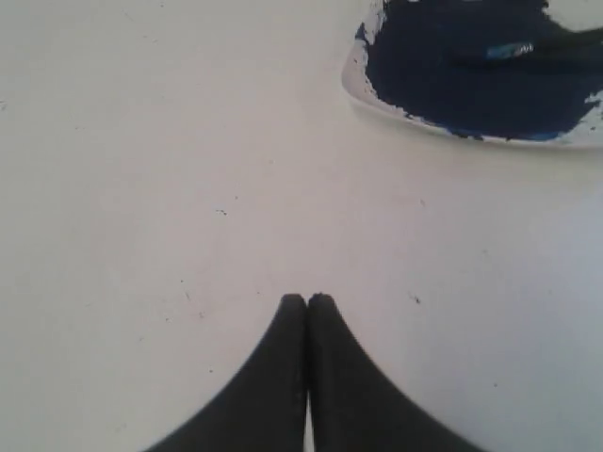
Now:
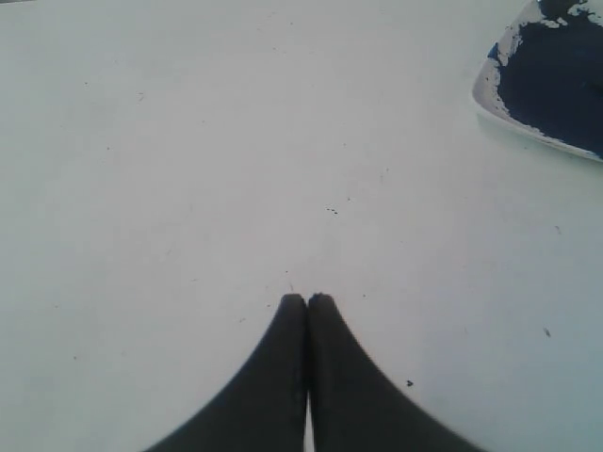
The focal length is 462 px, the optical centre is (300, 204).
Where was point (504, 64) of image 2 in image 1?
[371, 43]
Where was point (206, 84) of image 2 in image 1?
[77, 83]
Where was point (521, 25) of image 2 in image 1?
[385, 2]
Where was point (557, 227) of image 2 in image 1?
[422, 201]
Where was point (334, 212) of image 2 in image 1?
[224, 212]
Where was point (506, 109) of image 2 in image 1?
[374, 91]
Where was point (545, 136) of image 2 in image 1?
[408, 115]
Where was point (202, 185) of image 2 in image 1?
[84, 199]
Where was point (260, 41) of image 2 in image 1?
[131, 30]
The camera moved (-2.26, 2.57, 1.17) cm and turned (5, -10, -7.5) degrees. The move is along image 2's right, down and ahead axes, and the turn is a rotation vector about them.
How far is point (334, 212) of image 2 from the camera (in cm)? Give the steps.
Same point in image 1: (224, 212)
Lens distortion: small
Without the rotation = (224, 212) rotated by (-5, 10, 7.5) degrees = (302, 247)
Shift in y = 247 - 212 = 35 px
Pixels from centre = 247 - 204 = 43 px
Depth = (focal length * move down - pixels from centre * move ahead) / shift = (462 * 2.57 - 43 * 1.17) / 35 = (1187.34 - 50.31) / 35 = 1137.03 / 35 = 32.5 cm
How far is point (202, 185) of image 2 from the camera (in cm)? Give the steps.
Same point in image 1: (84, 199)
Lens distortion: small
Without the rotation = (84, 199) rotated by (-5, 10, 7.5) degrees = (175, 217)
Shift in y = 217 - 185 = 32 px
Pixels from centre = 217 - 204 = 13 px
Depth = (focal length * move down - pixels from centre * move ahead) / shift = (462 * 2.57 - 13 * 1.17) / 32 = (1187.34 - 15.21) / 32 = 1172.13 / 32 = 36.6 cm
